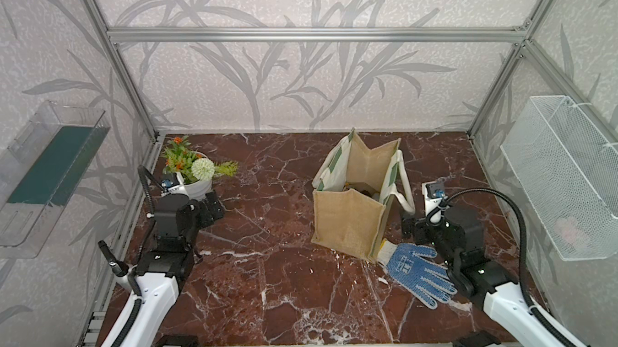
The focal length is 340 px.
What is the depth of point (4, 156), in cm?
65.6
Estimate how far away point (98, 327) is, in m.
0.82
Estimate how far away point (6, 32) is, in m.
0.66
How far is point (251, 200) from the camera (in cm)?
105.4
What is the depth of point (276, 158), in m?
1.16
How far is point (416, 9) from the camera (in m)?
0.93
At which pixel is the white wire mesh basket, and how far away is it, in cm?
(573, 199), 80.6 cm
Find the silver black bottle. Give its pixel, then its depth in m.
(113, 262), 0.745 m
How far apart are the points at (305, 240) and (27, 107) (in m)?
0.73
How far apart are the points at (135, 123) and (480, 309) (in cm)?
113.5
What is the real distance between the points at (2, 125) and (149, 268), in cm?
41.4
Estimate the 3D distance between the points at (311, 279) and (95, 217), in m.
0.63
